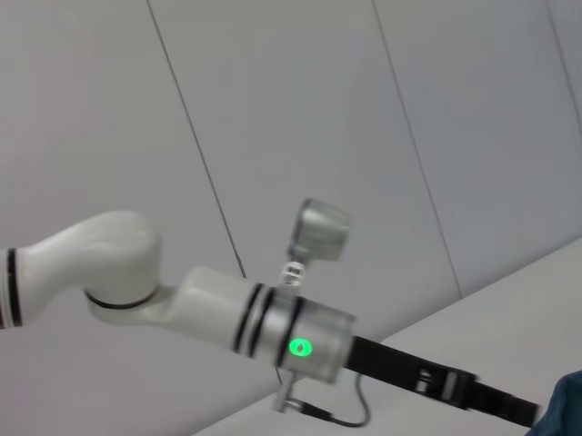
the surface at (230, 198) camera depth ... 89.4cm
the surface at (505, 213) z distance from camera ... 110.3cm
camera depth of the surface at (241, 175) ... 90.0cm
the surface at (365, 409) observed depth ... 71.7cm
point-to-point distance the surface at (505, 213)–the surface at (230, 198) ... 56.3cm
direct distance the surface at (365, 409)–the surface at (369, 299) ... 29.6cm
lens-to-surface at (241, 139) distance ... 89.8cm
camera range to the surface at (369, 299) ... 99.2cm
